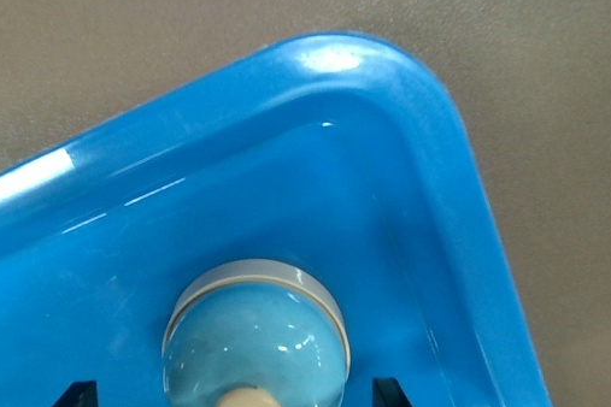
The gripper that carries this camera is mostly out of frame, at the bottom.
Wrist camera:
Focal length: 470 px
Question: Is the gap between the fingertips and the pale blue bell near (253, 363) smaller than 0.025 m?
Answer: No.

